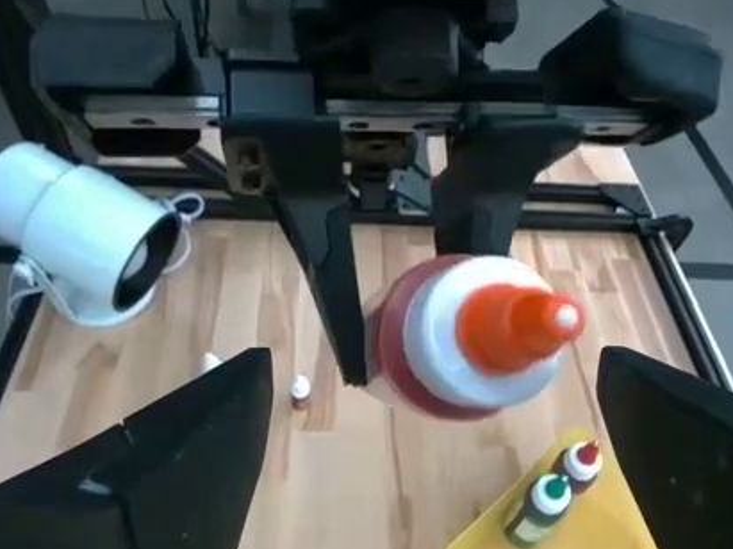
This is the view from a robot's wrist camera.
Checking pixel 11,261 against pixel 314,498, the one with less depth is pixel 314,498.
From the viewpoint, pixel 34,164 is farther than pixel 527,81 by approximately 35.6 centimeters.
Pixel 361,362 sits 15.8 centimeters from the camera.
Looking through the camera, pixel 491,428 is about 57.8 centimeters away.
